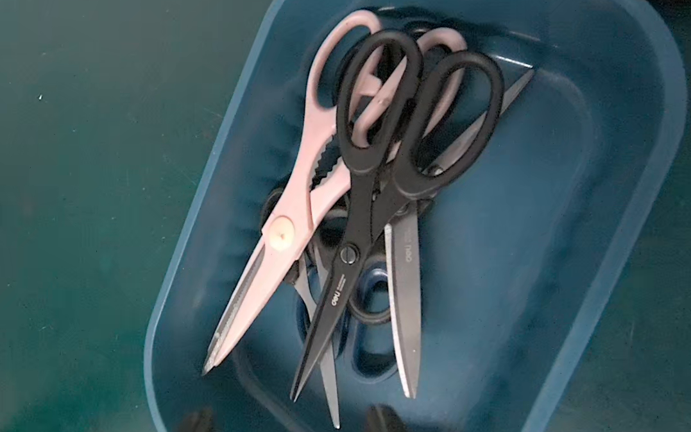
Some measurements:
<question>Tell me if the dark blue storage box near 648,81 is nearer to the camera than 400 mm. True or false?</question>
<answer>true</answer>
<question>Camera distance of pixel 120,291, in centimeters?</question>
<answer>approximately 30.3 cm</answer>
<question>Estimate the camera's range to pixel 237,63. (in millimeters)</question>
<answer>approximately 286 mm</answer>
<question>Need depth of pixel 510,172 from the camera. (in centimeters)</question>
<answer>approximately 22.6 cm</answer>
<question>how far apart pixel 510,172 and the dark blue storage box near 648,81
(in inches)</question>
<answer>approximately 2.7 in</answer>
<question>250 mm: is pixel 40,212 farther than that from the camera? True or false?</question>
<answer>true</answer>
